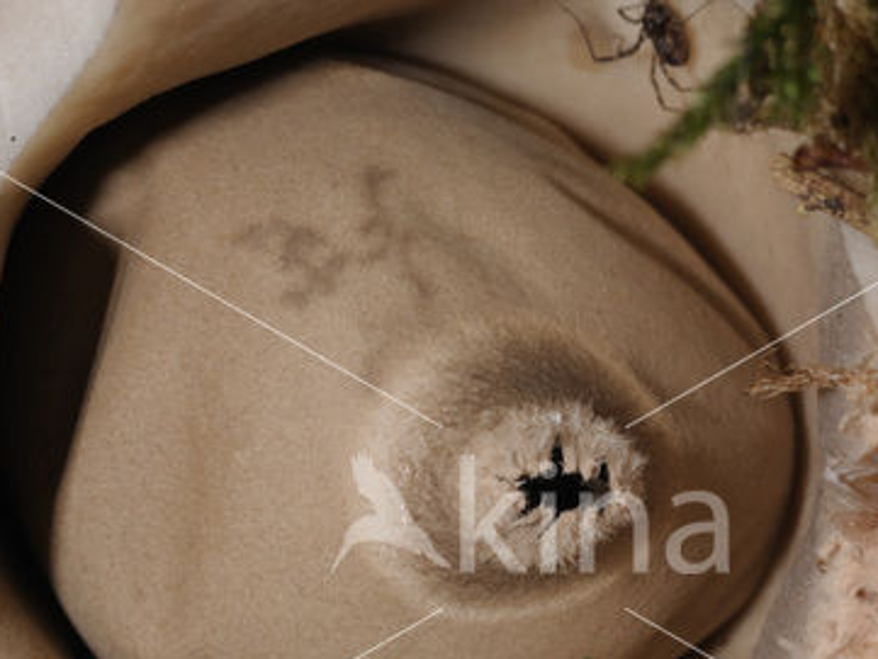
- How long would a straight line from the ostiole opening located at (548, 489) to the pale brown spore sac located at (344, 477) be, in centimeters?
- 0.7 centimeters
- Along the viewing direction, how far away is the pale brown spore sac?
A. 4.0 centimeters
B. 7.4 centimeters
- B. 7.4 centimeters
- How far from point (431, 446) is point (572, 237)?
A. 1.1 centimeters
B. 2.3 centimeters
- A. 1.1 centimeters
